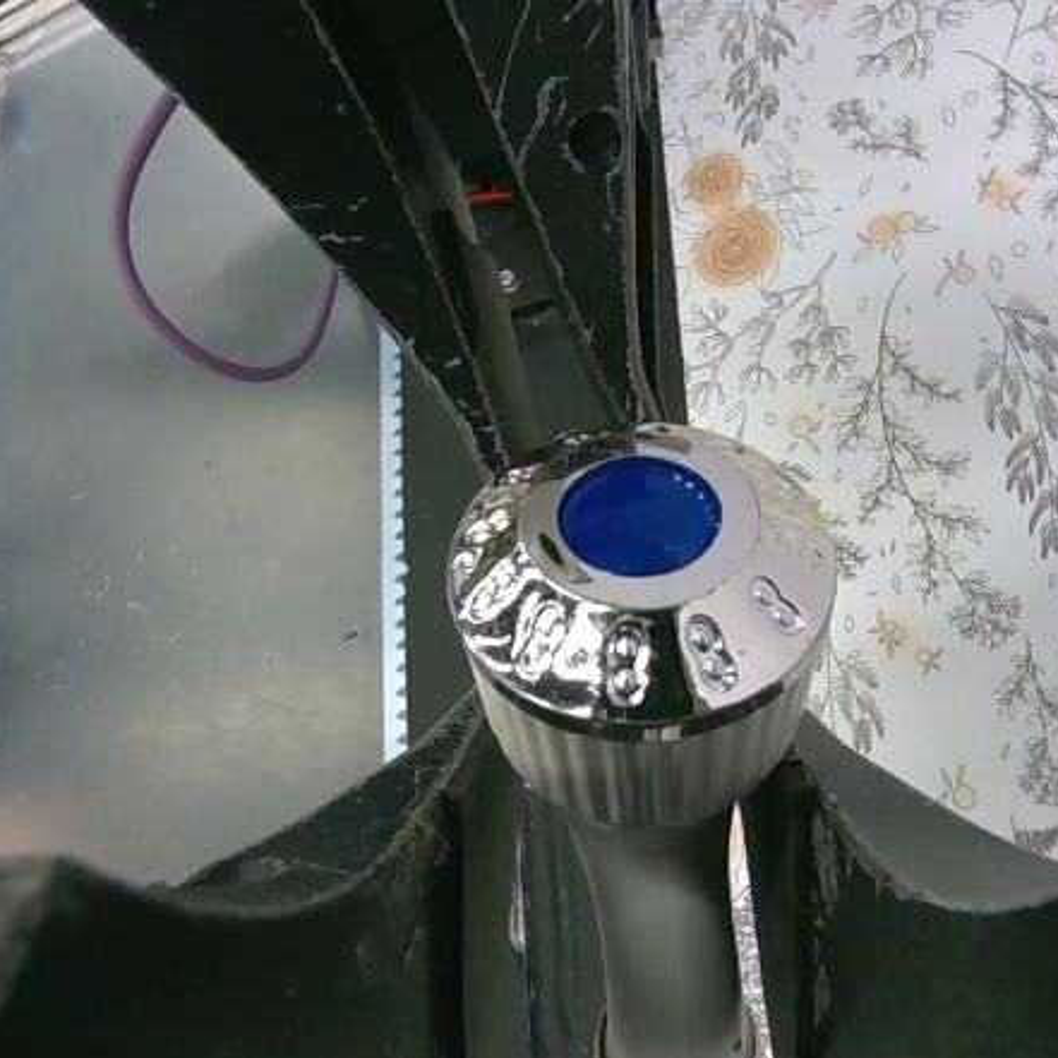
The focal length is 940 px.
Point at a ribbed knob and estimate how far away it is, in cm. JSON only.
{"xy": [641, 576], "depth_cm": 8.5}
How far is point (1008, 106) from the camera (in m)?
0.392
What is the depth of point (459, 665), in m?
0.416
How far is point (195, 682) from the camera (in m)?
0.472
